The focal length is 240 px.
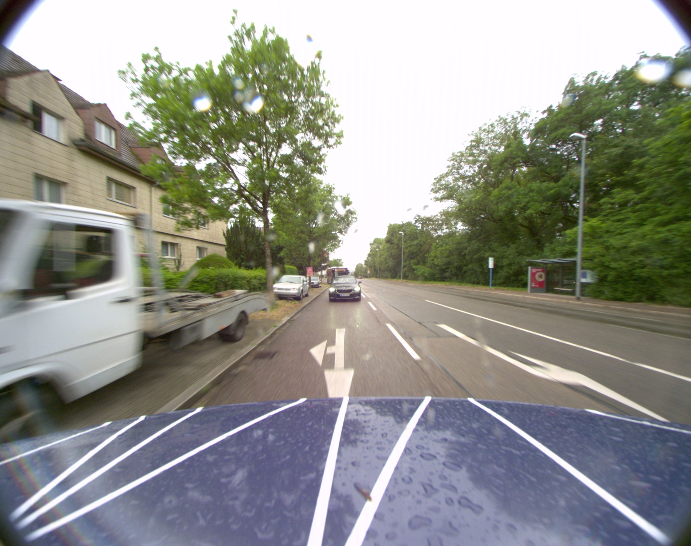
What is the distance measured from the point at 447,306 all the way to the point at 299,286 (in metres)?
7.91

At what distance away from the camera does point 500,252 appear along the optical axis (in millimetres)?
27874

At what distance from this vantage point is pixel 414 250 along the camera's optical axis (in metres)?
52.2

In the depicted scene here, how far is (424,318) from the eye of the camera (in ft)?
26.8

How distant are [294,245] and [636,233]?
73.4ft

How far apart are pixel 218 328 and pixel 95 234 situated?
248 cm

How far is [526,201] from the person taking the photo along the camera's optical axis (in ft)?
79.3

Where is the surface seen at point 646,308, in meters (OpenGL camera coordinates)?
(14.01, -1.52, -11.35)

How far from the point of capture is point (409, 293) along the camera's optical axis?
56.1ft

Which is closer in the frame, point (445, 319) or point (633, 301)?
point (445, 319)

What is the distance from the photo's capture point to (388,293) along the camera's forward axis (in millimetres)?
17998

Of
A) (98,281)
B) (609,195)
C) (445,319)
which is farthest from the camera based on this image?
(609,195)

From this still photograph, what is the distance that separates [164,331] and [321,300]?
40.9ft

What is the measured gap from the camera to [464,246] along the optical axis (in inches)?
1349

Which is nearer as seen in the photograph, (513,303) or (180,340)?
(180,340)

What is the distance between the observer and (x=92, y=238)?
94.3 inches

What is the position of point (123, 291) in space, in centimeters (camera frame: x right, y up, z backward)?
(-239, -17, -260)

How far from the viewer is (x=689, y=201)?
39.7ft

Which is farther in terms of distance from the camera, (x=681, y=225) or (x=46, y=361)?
(x=681, y=225)

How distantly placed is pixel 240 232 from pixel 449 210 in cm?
3829

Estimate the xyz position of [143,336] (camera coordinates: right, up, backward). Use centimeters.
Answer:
(-266, -79, -317)

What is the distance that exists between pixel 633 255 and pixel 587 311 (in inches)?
293

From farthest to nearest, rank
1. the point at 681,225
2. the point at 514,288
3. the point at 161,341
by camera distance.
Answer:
1. the point at 514,288
2. the point at 681,225
3. the point at 161,341
